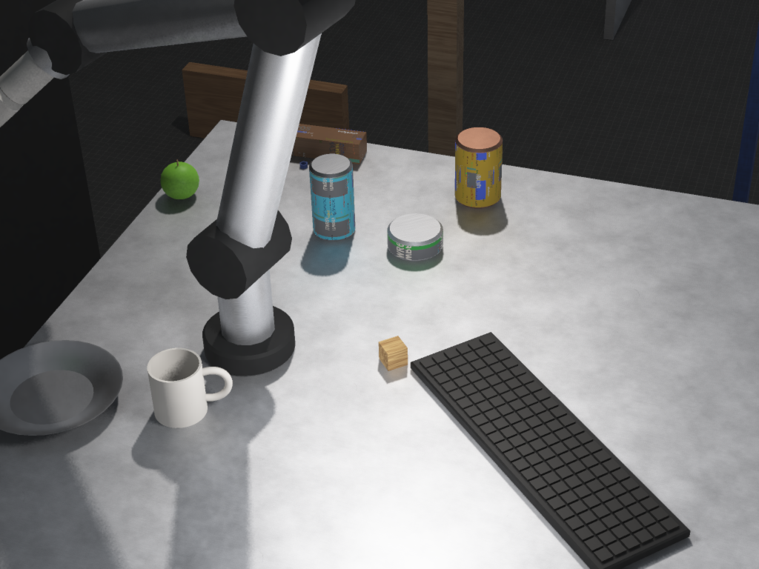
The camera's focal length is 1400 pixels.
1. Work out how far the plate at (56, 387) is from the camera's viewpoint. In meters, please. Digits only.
1.88
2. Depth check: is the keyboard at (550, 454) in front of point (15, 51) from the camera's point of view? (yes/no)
yes
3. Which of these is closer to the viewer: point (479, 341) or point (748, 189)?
point (479, 341)
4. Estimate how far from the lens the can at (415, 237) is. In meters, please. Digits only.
2.09
